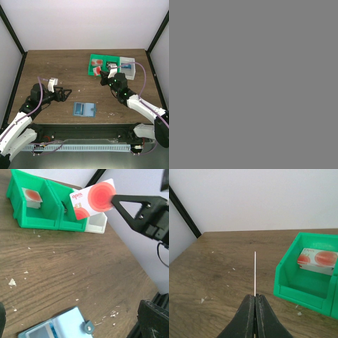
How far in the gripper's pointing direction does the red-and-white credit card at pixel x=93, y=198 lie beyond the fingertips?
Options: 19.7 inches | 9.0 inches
9.0 inches
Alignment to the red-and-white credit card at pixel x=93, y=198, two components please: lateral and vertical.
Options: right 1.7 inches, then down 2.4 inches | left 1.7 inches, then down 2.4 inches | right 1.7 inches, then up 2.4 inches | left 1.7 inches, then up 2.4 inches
right 1.7 inches, then up 2.4 inches
